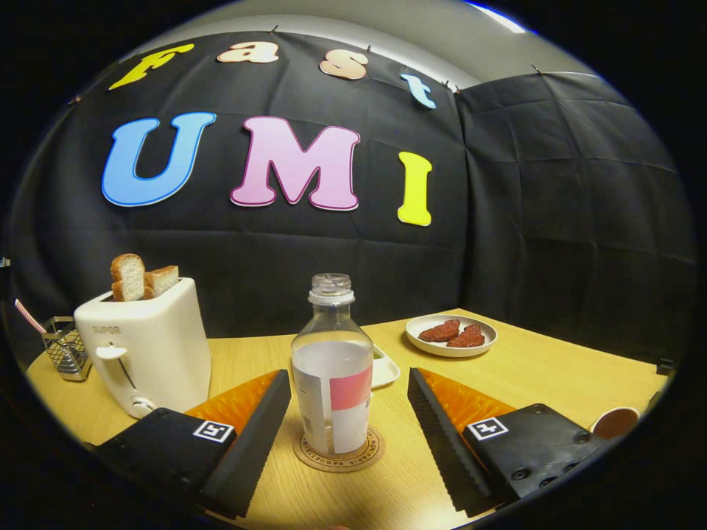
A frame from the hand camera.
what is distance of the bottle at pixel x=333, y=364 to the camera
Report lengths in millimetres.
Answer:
About 140 mm from the camera.
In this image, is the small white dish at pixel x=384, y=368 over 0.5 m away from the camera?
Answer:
no
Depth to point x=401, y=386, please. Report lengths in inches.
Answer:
Roughly 12.3 in from the viewpoint.
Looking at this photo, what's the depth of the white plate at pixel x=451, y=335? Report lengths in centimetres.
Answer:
47.2 cm.
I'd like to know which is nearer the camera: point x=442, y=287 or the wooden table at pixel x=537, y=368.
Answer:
The wooden table at pixel x=537, y=368 is nearer the lens.
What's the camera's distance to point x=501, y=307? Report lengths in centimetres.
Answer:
Roughly 90.3 cm.
